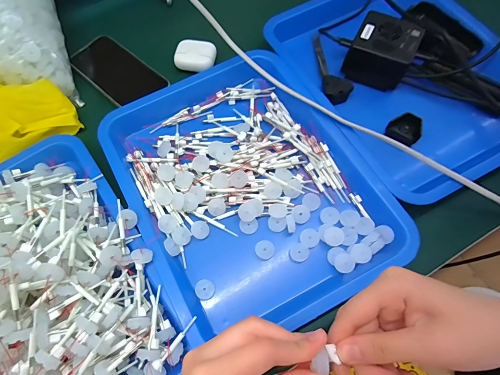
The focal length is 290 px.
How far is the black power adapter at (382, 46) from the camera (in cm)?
39.2
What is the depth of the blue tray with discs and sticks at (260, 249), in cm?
35.4
